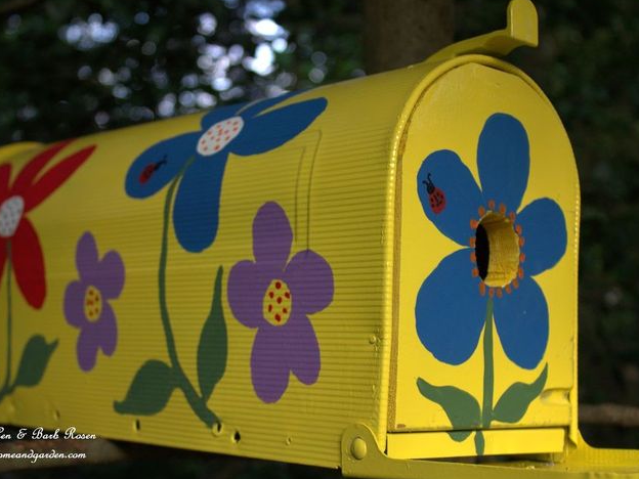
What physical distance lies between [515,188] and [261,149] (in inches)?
24.0

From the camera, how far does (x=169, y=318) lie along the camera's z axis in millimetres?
5220

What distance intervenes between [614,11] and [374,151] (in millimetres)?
3624

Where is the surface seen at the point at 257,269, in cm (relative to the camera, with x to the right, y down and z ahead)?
(-14, 7, 480)

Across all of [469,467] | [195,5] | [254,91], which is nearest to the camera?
[469,467]

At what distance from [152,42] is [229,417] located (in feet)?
11.6

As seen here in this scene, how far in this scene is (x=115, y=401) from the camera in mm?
5482

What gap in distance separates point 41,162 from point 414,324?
94.9 inches

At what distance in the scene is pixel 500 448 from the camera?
4842mm

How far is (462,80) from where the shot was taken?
15.6ft

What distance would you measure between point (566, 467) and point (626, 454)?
0.56ft

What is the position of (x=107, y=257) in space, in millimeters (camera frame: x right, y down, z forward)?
(-568, 48, 5637)

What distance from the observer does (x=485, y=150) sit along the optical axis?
4.86m

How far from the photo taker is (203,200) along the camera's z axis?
5.13m

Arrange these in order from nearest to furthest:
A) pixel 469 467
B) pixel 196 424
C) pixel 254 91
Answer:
pixel 469 467 → pixel 196 424 → pixel 254 91

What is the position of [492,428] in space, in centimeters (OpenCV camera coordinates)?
(39, 43, 481)

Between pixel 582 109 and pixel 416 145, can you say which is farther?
pixel 582 109

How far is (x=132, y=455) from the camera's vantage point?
547cm

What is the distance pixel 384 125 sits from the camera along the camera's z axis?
14.7ft

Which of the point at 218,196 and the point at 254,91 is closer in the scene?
the point at 218,196

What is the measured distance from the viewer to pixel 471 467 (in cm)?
393

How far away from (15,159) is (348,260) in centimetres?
271

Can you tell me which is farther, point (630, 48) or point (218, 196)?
point (630, 48)
